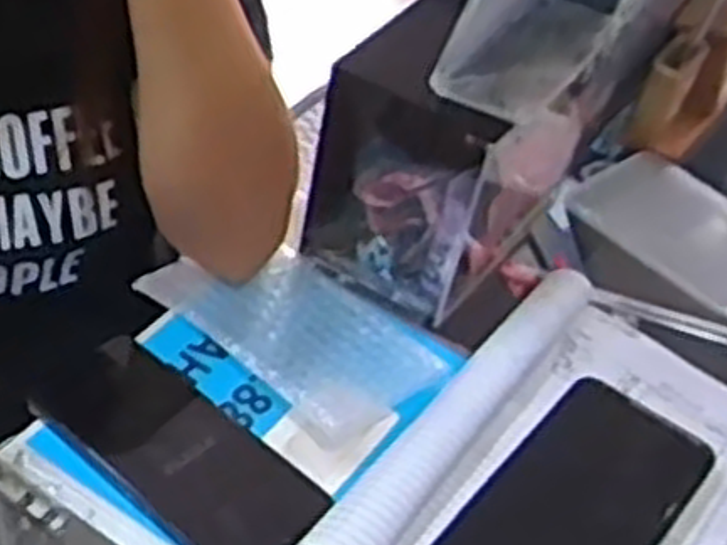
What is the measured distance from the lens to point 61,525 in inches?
21.73

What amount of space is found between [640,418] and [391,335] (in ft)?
0.45

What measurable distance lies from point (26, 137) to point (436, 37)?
251 mm

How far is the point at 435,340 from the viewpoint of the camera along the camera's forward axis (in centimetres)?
65.9

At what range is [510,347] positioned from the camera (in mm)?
645

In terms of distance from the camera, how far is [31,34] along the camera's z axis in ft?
2.15

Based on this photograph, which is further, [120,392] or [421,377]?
[120,392]

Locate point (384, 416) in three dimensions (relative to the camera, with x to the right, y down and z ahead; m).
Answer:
(0.010, 0.077, 0.623)

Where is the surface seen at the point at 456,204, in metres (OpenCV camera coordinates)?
(0.047, -0.035, 0.639)

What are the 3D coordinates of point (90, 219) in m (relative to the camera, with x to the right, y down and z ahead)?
(-0.171, -0.034, 0.705)

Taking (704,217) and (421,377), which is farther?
(704,217)

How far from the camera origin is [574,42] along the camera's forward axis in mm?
679

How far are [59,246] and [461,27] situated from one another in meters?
0.28

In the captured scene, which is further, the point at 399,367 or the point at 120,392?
the point at 120,392

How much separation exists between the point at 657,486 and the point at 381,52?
0.26 meters

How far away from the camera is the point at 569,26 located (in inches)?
27.20

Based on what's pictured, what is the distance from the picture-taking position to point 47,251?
704mm

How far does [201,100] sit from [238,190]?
66 millimetres

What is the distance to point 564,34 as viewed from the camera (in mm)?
687

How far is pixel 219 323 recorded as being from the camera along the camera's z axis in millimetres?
643

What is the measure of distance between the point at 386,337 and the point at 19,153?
0.25 meters
